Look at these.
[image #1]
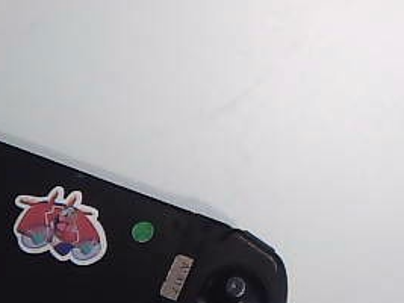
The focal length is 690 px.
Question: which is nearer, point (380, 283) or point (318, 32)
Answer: Point (380, 283).

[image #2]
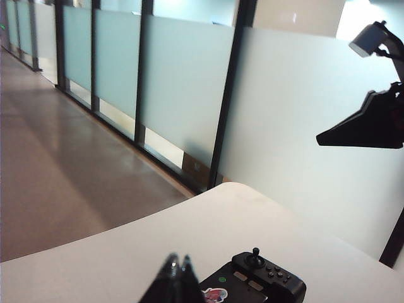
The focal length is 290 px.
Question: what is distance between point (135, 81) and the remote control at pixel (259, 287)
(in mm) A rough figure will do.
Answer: 2505 millimetres.

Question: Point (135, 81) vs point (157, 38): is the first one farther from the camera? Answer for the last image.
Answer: Yes.

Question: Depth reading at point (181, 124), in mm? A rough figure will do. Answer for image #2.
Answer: 2194 millimetres.

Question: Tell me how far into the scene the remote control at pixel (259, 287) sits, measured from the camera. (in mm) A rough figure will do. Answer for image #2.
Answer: 385 millimetres.

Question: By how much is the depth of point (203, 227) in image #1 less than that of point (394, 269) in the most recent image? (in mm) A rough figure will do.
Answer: 854 millimetres.

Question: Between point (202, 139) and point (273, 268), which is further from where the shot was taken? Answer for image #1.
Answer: Point (202, 139).

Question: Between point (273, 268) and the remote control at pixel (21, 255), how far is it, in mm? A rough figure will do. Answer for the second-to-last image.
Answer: 117 millimetres.

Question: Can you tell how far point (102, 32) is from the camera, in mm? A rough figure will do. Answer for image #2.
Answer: 2993 millimetres.

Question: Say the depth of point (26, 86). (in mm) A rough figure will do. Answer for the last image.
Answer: 4219 millimetres.

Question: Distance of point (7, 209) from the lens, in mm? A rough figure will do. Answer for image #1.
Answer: 344 millimetres.

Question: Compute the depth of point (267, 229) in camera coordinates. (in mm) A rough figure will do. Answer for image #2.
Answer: 570 millimetres.

